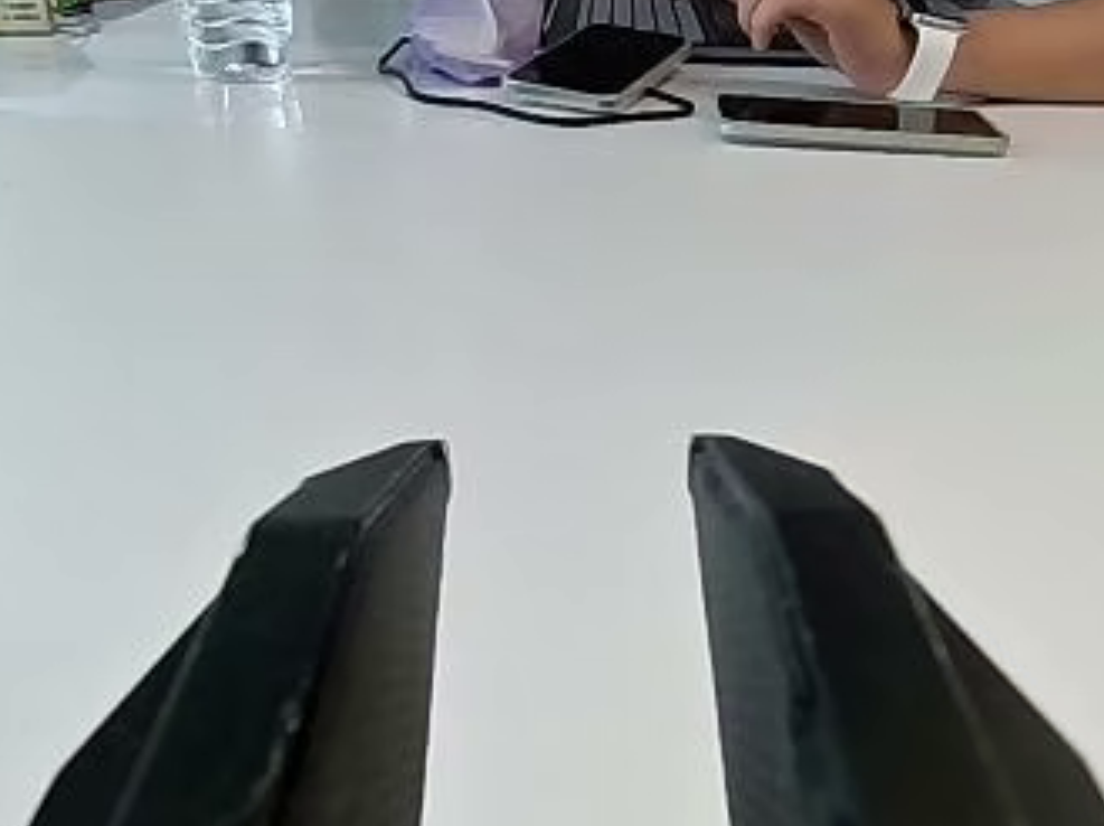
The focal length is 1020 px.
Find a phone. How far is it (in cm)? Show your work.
Location: (860, 125)
Edges: (718, 115), (996, 131)
Size in the image = √((996 − 718)² + (131 − 115)²) = 278 px
True size ≈ 15.2 cm
Depth = focal length × true size / size in the image = 1020 × 15.2 / 278 = 55.8 cm
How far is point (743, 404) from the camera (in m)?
0.312
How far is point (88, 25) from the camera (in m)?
0.746
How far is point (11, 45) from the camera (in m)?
0.688
